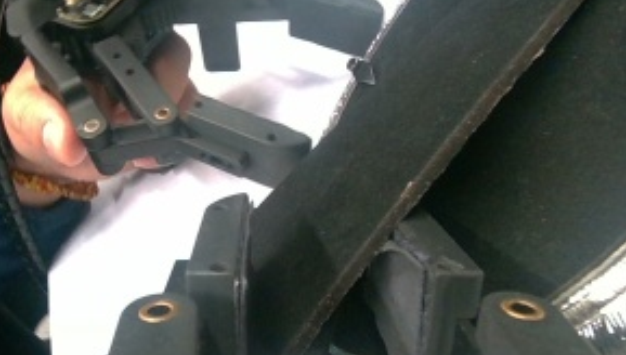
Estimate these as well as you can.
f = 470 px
Straight-line distance, the point at (61, 185) to the flat black strap at (419, 141) in inches?
9.1
If you measured from the camera, would the point at (120, 185) or the flat black strap at (419, 141) be closer?
flat black strap at (419, 141)
Camera distance of the point at (276, 343) in inches?
3.0
What's the distance to the point at (165, 239) from the camera position in inches?
8.9
